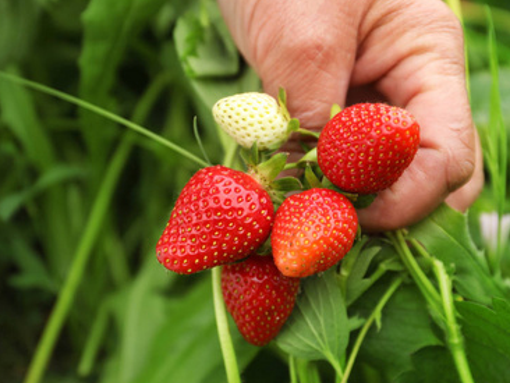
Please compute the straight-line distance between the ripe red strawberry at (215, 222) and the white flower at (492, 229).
12.9 cm.

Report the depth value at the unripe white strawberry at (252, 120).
26.5 cm.

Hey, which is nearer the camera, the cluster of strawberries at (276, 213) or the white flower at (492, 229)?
The cluster of strawberries.

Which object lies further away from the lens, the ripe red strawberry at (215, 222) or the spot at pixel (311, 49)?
The spot at pixel (311, 49).

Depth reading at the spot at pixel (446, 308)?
27.0 cm.

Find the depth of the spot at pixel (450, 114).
28.9 cm.

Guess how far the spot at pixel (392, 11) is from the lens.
30.3 cm.

